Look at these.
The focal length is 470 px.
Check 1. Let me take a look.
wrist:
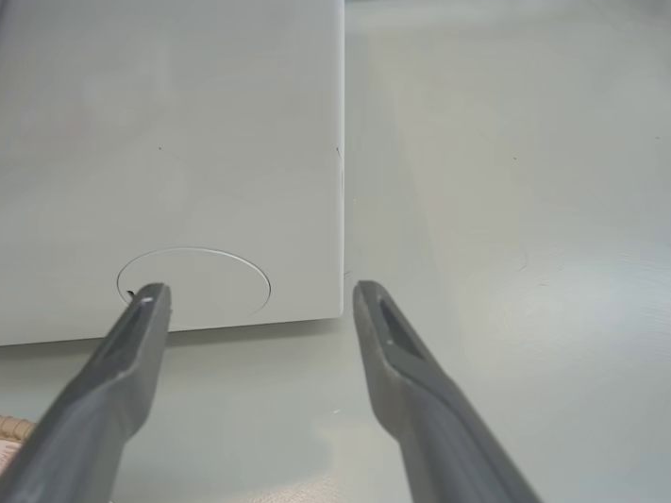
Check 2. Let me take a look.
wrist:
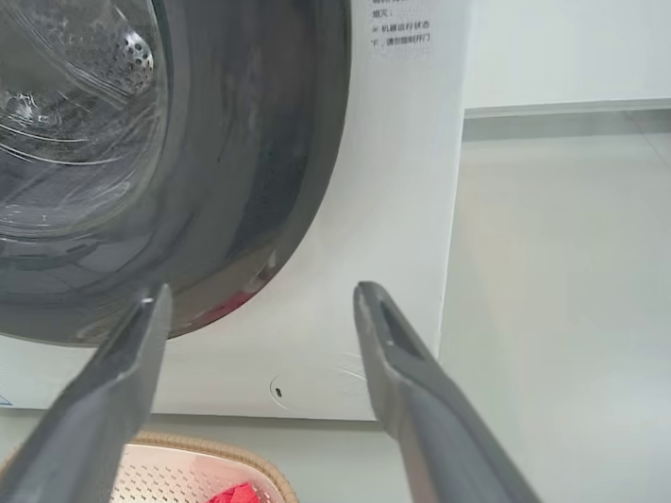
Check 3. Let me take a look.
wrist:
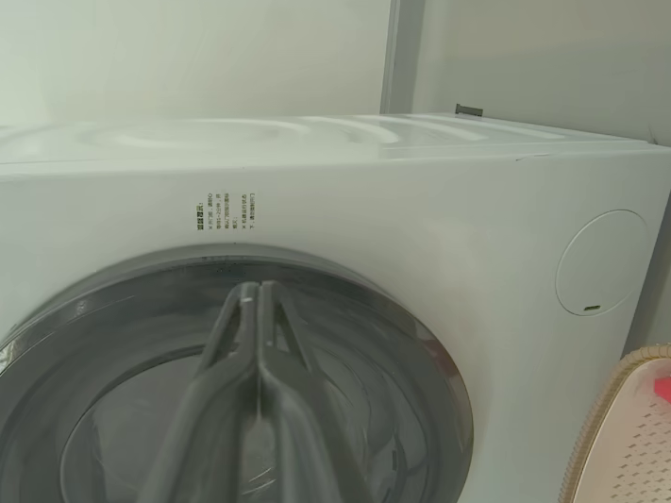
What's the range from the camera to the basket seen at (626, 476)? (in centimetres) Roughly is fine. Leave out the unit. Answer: 47
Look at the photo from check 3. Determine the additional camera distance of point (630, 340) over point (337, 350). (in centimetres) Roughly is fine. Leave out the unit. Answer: 18
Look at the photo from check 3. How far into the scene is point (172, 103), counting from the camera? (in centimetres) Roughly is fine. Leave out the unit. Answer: 95
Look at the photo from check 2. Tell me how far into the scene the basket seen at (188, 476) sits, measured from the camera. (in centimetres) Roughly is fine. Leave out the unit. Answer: 43
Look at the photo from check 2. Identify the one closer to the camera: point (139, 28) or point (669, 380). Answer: point (139, 28)
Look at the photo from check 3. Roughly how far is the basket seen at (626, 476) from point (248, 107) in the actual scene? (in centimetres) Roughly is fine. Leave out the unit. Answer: 88
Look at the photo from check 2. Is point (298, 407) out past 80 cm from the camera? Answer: no
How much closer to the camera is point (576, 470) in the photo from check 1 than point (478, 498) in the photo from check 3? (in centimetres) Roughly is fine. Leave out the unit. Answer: 24
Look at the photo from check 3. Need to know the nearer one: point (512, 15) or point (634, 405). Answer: point (634, 405)
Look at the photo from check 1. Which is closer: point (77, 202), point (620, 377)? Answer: point (77, 202)
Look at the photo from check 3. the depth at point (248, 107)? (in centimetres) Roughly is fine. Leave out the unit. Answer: 99
